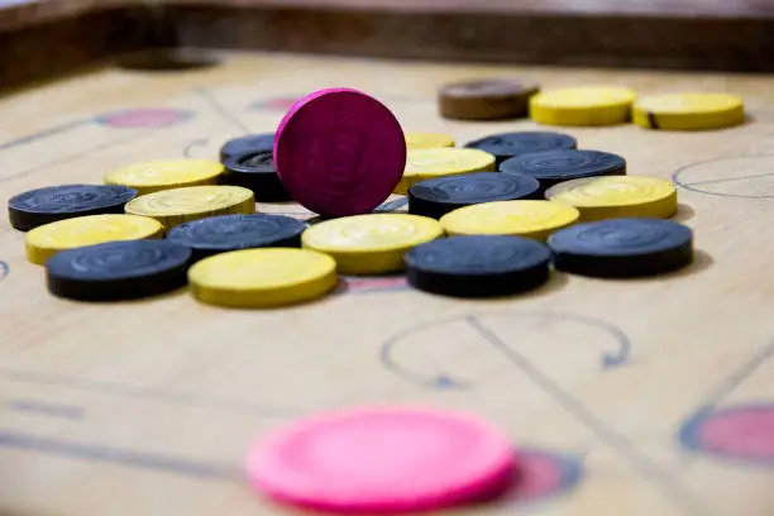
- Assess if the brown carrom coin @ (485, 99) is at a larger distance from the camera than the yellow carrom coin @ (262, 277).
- yes
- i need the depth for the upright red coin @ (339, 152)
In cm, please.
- Maybe 47.8 cm.
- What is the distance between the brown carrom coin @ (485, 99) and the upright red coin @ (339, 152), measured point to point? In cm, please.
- About 12.7 cm.
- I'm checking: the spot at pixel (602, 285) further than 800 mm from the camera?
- no
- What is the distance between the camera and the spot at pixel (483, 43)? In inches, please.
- 27.2 in from the camera.
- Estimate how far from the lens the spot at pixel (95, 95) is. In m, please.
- Depth: 0.673 m.
